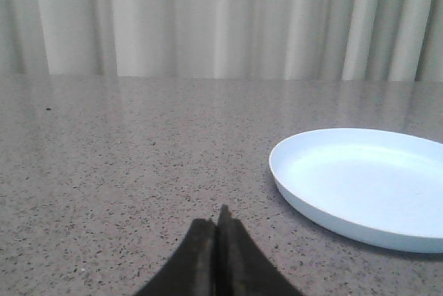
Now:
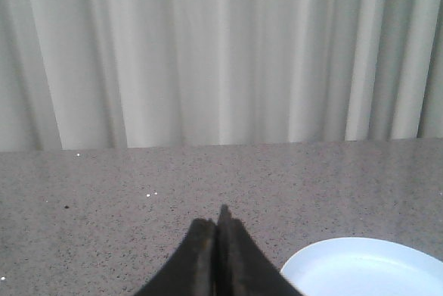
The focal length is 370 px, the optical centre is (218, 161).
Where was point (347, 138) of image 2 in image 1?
[344, 77]
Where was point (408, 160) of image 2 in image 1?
[407, 94]
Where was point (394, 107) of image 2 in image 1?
[394, 48]
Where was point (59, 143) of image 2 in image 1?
[45, 65]
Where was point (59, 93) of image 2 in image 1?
[48, 7]
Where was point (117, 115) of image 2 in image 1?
[108, 38]
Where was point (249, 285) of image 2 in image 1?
on the gripper
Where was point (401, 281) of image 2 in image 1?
[402, 168]
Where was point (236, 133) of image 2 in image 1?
[232, 66]
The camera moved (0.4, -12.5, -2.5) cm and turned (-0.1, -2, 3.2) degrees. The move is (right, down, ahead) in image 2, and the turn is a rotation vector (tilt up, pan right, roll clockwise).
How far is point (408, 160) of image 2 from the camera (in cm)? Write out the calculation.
Same point in image 1: (407, 94)
Lens distortion: small
Corrected for the turn = (407, 94) rotated by (0.1, 2, -3.2) degrees = (419, 81)
Parallax in y = 81 - 160 = -79 px
Pixels from centre = 81 - 161 = -80 px
Depth = (focal length × move down - pixels from centre × move ahead) / parallax = (370 × (-12.5) - (-80) × (-2.5)) / (-79) = (-4625 - 200) / (-79) = -4825 / (-79) = 61.1 cm
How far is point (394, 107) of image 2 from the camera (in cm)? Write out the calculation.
Same point in image 1: (394, 48)
Lens distortion: small
Corrected for the turn = (394, 48) rotated by (0.1, 2, -3.2) degrees = (403, 35)
Parallax in y = 35 - 107 = -72 px
Pixels from centre = 35 - 161 = -126 px
Depth = (focal length × move down - pixels from centre × move ahead) / parallax = (370 × (-12.5) - (-126) × (-2.5)) / (-72) = (-4625 - 315) / (-72) = -4940 / (-72) = 68.6 cm
